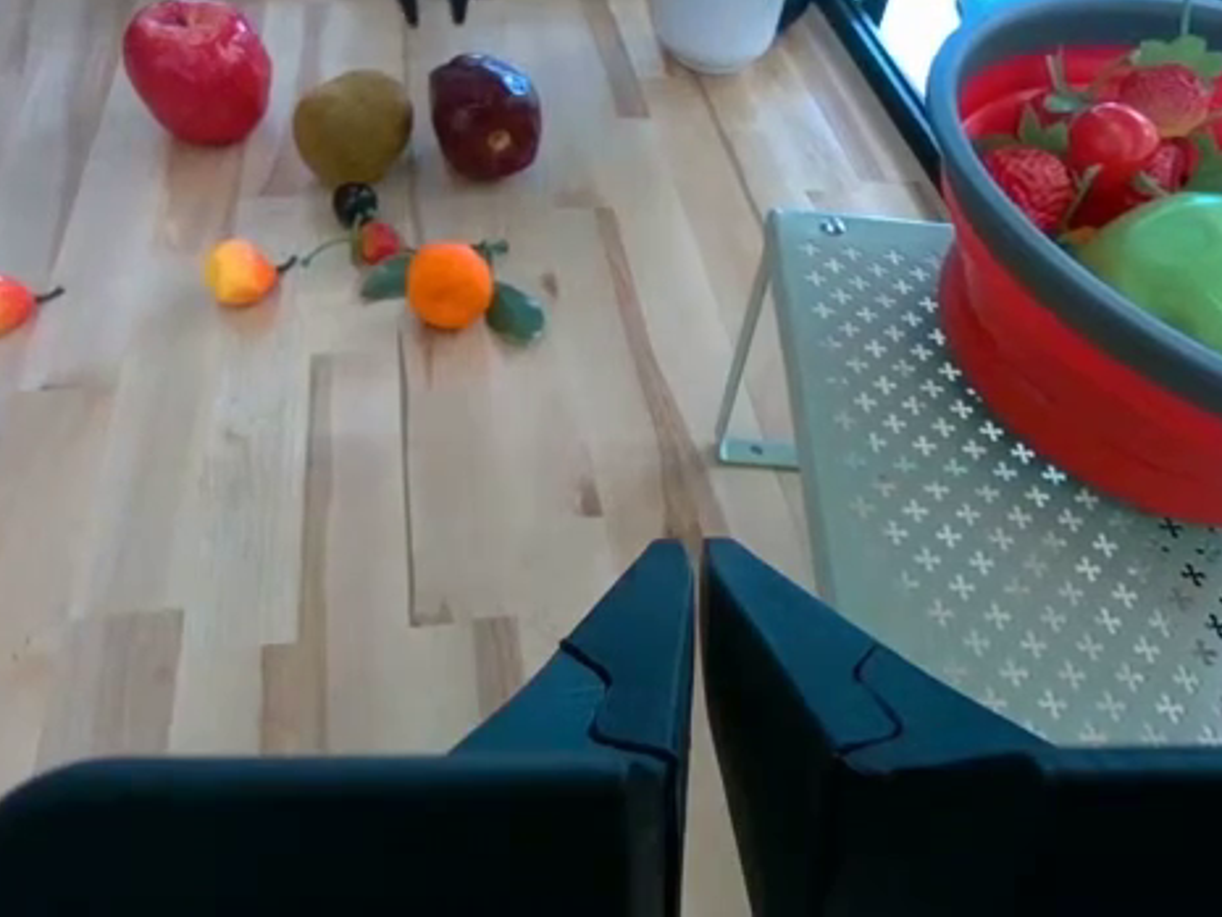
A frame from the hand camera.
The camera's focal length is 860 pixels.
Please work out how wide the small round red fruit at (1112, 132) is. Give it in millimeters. 24
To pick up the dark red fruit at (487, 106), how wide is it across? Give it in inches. 2.5
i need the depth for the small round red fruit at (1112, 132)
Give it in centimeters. 25.2
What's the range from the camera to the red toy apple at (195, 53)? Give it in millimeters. 475
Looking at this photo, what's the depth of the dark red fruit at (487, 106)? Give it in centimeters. 48.6
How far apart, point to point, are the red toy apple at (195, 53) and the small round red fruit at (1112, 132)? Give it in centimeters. 46.3
